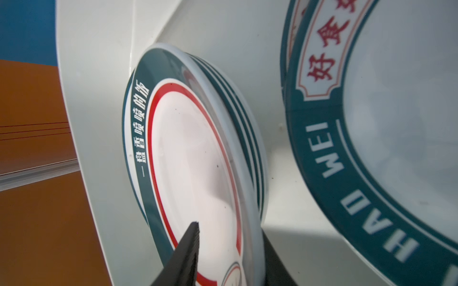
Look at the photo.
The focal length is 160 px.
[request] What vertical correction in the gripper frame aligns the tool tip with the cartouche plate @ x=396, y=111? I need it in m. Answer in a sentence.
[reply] The TCP, moving up or down in the gripper frame to center on the cartouche plate @ x=396, y=111, needs to go 0.064 m up.
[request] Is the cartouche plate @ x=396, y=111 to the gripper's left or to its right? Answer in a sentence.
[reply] To bring the tool in line with the cartouche plate @ x=396, y=111, nudge it right.
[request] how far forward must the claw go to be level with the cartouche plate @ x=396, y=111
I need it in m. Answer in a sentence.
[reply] In the pointing direction, the distance still to close between the jaws and the cartouche plate @ x=396, y=111 is 0.011 m.
